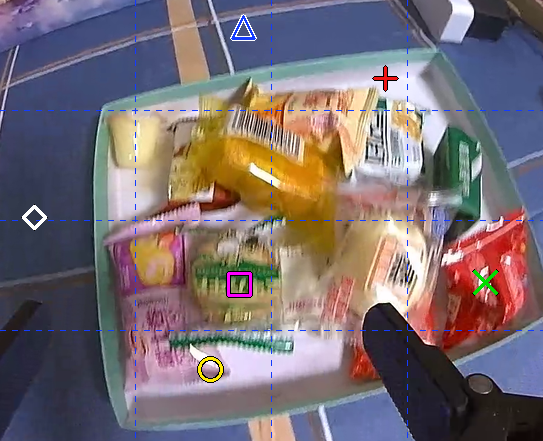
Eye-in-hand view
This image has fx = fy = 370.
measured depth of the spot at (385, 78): 29.9 cm
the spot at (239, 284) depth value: 19.7 cm
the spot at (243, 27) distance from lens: 32.8 cm
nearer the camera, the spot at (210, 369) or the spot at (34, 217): the spot at (210, 369)
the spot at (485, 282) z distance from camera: 19.1 cm
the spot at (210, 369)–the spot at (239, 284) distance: 5.2 cm
